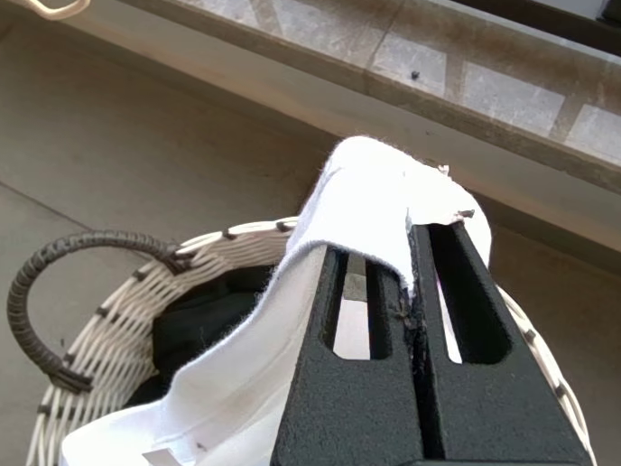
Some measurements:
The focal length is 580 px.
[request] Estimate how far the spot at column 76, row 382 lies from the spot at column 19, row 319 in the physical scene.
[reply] Roughly 7 centimetres
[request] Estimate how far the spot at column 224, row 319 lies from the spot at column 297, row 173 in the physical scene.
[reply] Roughly 38 centimetres
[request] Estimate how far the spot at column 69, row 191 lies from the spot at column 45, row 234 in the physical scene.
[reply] Roughly 7 centimetres
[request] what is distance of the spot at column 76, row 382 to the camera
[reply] Roughly 44 centimetres
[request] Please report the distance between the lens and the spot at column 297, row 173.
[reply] Roughly 80 centimetres
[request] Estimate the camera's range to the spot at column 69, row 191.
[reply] Roughly 87 centimetres
